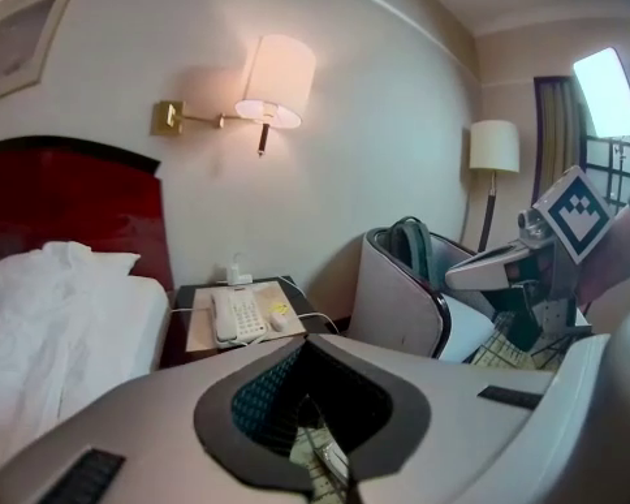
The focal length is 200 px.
**What's the as-the-crow-flies distance from the lit wall lamp near (279, 74) to the spot at pixel (229, 255), in centimetres?**
The distance separating the lit wall lamp near (279, 74) and the spot at pixel (229, 255) is roughly 72.4cm.

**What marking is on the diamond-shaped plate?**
A white, blocky, crown-like symbol

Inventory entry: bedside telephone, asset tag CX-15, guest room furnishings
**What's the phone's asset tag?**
CX-15

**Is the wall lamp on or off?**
On

**So is the spot at pixel (241, 121) further from the camera than 30cm, would you say?**
Yes.

**Say the depth of the lit wall lamp near (279, 74). Report lengths in centimetres.**
The lit wall lamp near (279, 74) sits 47.0cm from the camera.

**Distance of the spot at pixel (462, 259) from the lens, in centimetres?**
Measured from the camera, the spot at pixel (462, 259) is 104.5cm away.

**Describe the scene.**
This looks like a hotel room, with a bed with white bedding on the left and a bedside table holding a telephone. An armchair with a dark bag on it stands to the right, near a floor lamp and a curtained window. Grey gripper equipment fills the foreground, and another device is visible at the right.

